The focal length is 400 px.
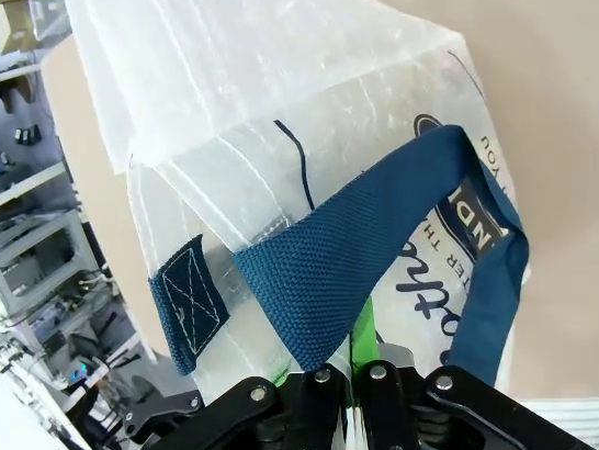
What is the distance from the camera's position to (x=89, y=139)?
524mm

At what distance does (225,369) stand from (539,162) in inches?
12.37

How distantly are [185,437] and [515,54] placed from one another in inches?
13.78

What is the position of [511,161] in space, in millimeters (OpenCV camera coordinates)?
(190, -57, 319)

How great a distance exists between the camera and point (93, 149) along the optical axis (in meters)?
0.53

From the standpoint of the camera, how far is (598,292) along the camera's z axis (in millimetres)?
322

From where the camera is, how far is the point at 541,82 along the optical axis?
28.2 cm

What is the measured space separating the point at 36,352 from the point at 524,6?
8.595ft

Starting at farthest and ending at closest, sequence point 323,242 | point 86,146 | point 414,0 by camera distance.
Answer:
point 86,146
point 414,0
point 323,242

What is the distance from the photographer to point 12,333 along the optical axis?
1879mm

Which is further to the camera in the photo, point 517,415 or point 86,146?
point 86,146

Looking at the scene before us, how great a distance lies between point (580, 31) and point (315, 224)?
0.32 meters

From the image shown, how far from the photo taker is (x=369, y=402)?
9.4cm

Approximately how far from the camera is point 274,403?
98 millimetres

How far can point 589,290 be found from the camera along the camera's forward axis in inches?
12.83

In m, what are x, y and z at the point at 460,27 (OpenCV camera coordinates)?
(0.136, -0.169, 0.293)

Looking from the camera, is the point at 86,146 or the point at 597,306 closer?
the point at 597,306
